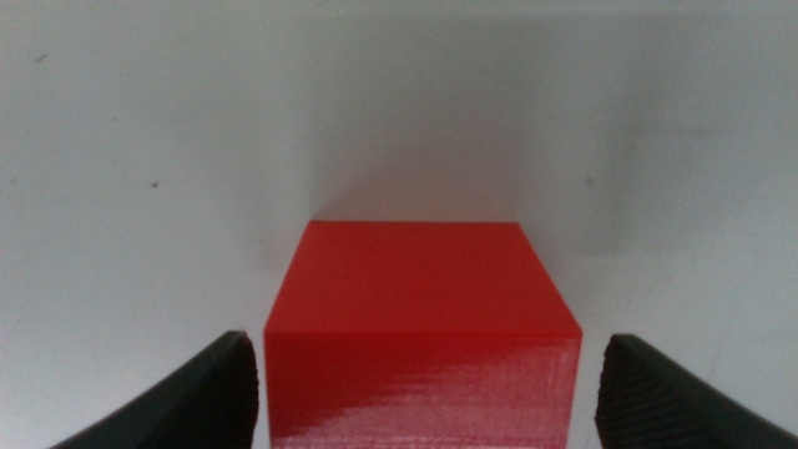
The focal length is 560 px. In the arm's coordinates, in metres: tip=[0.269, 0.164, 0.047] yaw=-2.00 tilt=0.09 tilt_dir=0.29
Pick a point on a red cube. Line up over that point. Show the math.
Red cube: at (423, 327)
Spot straight below the gripper: (430, 374)
Offset right in the picture: about -0.001 m
Offset up in the picture: about 0.019 m
Picture right, in the arm's axes = (cos(yaw), sin(yaw)) = (cos(-2.00), sin(-2.00)) = (-0.416, -0.909)
Picture up, in the arm's axes = (-sin(yaw), cos(yaw)) = (0.909, -0.416)
Move = offset right * picture right + offset up * picture up = -0.001 * (-0.416, -0.909) + 0.019 * (0.909, -0.416) = (0.018, -0.007) m
Goal = tip + move = (0.269, 0.164) + (0.018, -0.007) = (0.287, 0.157) m
Distance to move = sqrt(0.018^2 + (-0.007)^2) = 0.019 m
Lined up to begin with (within 0.02 m)? 0.019 < 0.02, so yes
